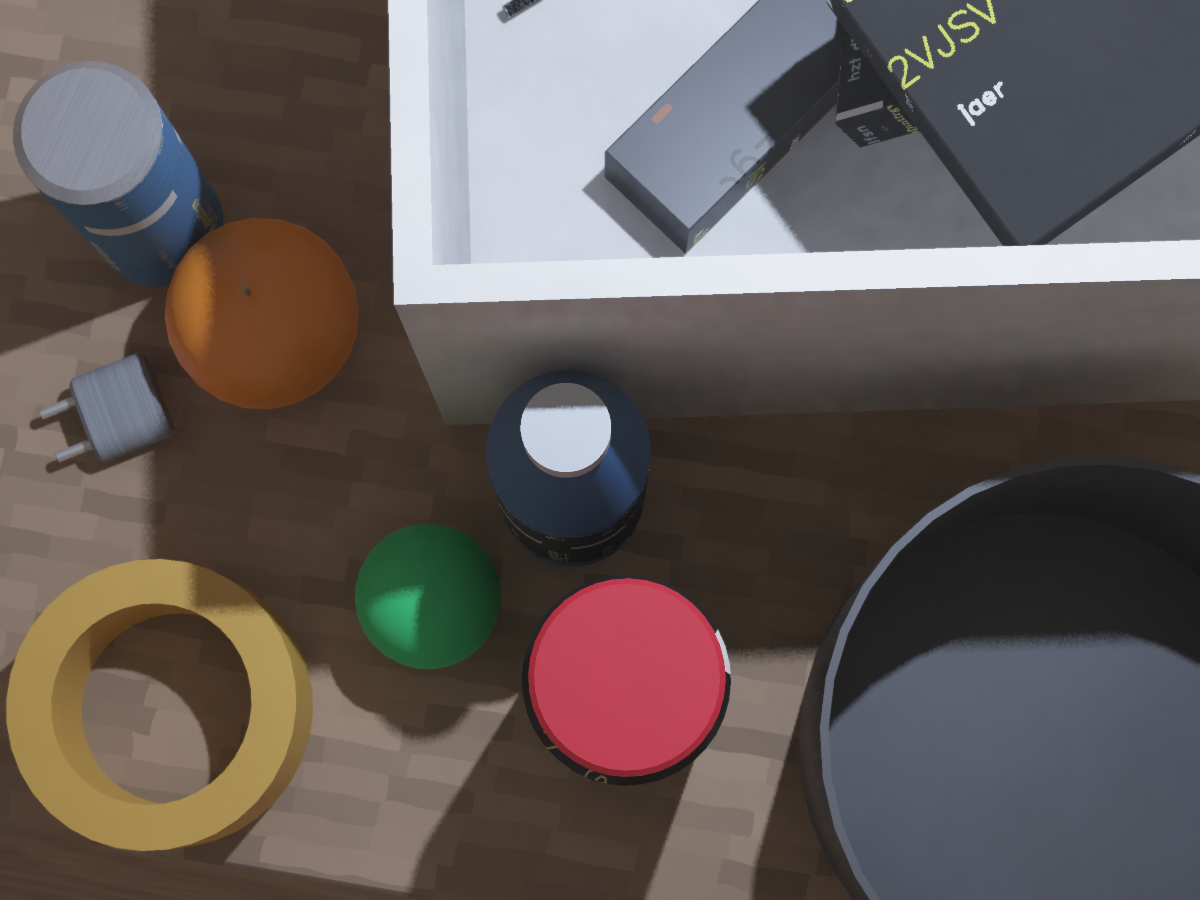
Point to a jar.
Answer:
(626, 680)

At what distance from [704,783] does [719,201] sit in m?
0.232

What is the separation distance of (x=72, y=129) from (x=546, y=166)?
8.33 inches

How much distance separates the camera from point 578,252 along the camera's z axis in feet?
2.901

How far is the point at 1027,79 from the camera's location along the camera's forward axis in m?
0.736

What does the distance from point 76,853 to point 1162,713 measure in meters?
0.999

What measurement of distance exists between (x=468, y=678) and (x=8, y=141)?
29.6cm

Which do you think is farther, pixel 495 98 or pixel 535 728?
pixel 495 98

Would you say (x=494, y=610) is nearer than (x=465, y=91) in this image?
Yes

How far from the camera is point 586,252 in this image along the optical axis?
0.884m

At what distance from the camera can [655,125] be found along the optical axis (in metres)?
0.854

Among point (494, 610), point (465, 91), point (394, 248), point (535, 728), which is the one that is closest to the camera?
point (394, 248)

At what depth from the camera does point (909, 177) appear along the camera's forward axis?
889 mm

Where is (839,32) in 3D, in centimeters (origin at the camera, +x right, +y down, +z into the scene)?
(9.6, -16.8, 86.0)

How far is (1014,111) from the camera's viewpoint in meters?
0.737

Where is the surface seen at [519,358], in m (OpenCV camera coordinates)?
(-0.028, -0.032, 0.747)

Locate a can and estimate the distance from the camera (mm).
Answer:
(115,169), 754 mm

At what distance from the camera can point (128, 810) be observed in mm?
804

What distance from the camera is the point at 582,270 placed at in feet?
2.166
